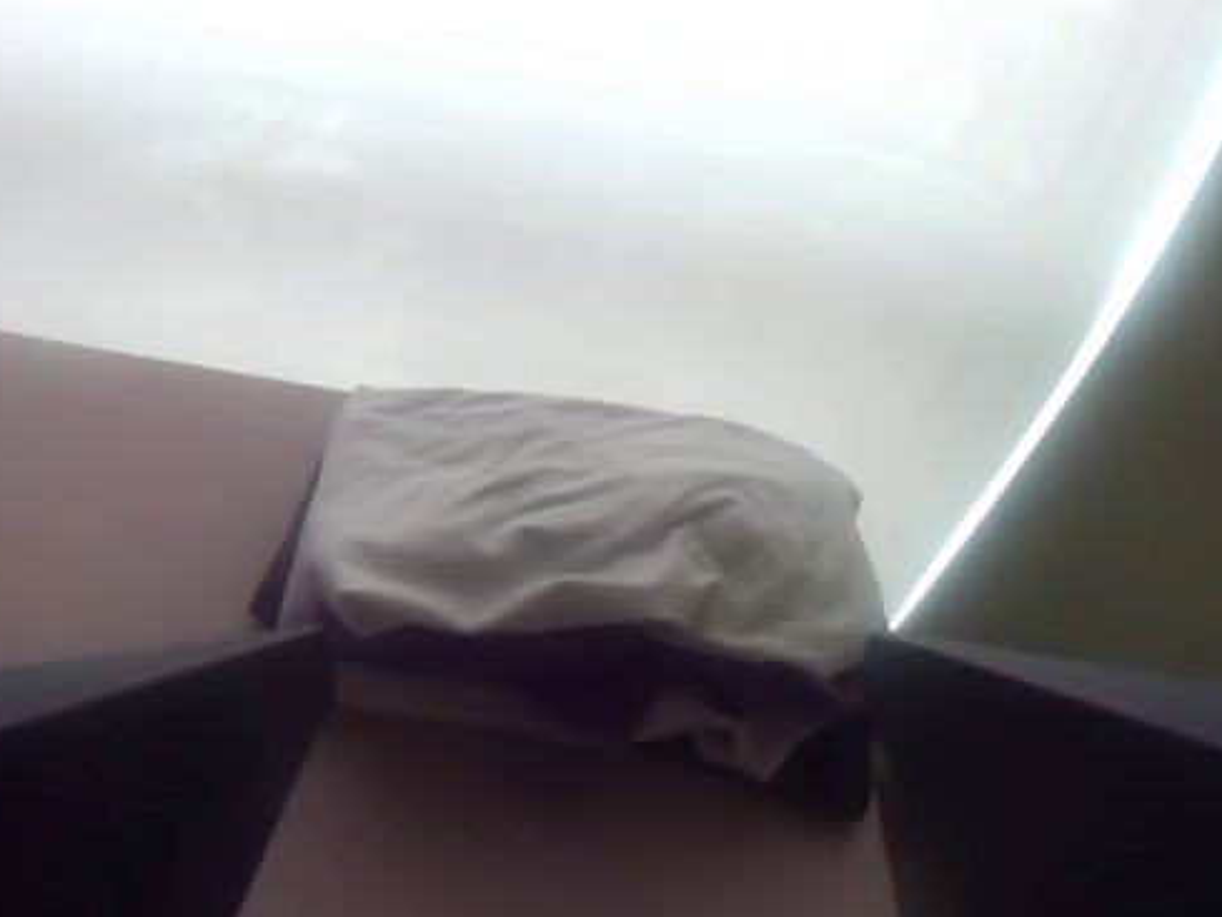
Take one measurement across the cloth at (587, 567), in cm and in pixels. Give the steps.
Actual size ≈ 17.7 cm
Edges: (557, 735), (617, 407)
Apparent size = √((617 - 557)² + (735 - 407)²) = 333 px
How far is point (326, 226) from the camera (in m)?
0.633
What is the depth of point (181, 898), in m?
0.067
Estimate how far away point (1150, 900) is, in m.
0.050
